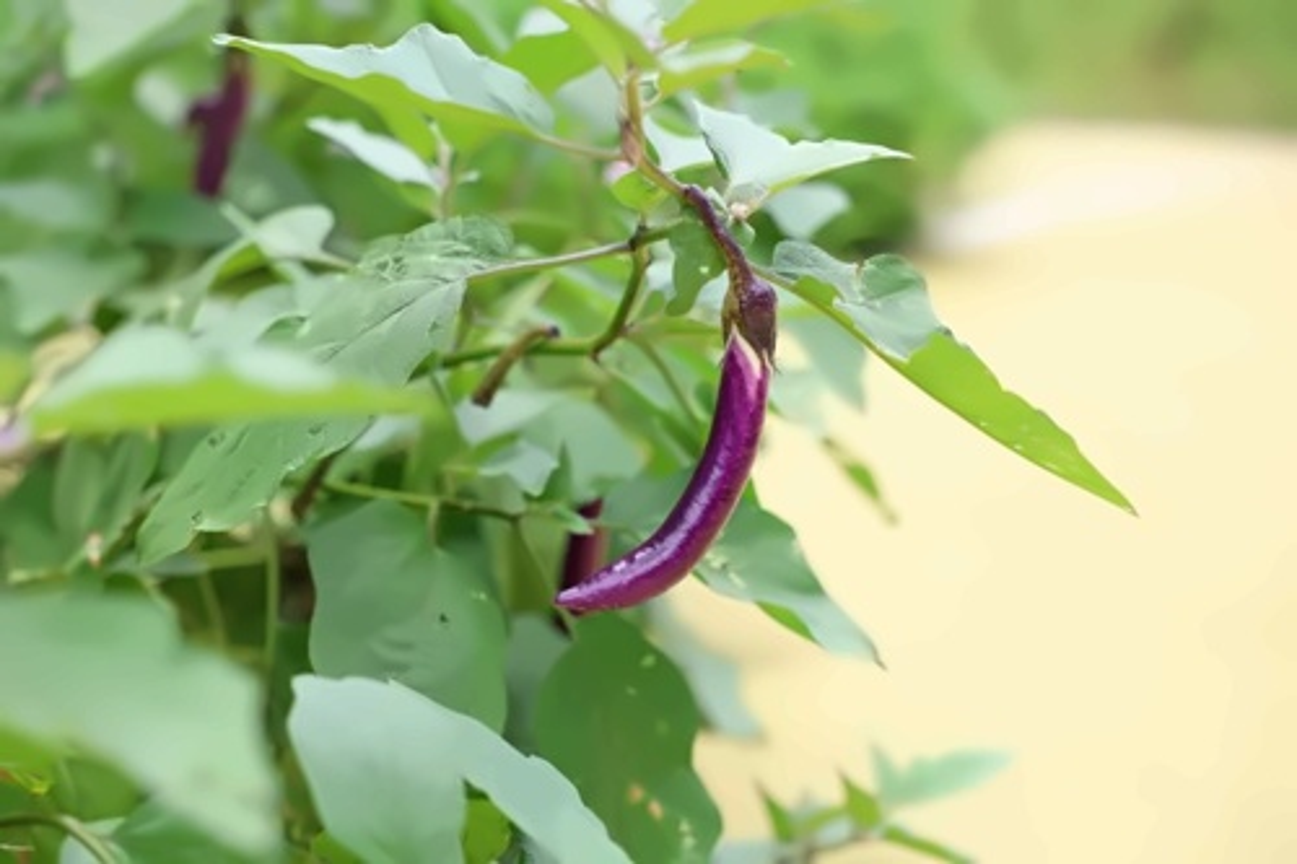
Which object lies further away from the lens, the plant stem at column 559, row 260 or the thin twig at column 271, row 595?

The thin twig.

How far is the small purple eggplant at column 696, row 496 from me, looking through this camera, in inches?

36.8 inches.

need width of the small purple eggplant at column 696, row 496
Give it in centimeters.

1.9 centimeters.

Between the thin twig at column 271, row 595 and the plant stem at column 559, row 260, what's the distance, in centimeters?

31.0 centimeters.

